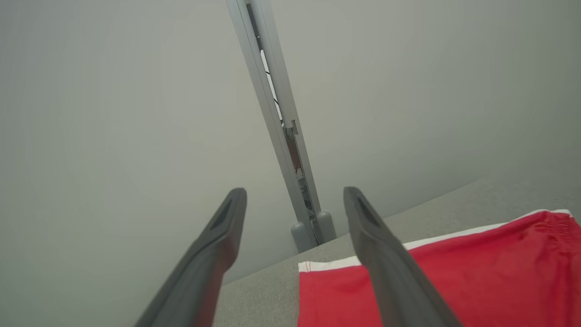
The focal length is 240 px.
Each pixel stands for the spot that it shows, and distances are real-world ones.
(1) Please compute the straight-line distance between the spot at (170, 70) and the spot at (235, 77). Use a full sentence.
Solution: The distance of the spot at (170, 70) from the spot at (235, 77) is about 115 millimetres.
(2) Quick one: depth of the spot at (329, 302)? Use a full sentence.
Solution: The range from the camera to the spot at (329, 302) is 254 millimetres.
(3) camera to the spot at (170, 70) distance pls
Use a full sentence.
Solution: Relative to the camera, the spot at (170, 70) sits at a depth of 450 millimetres.
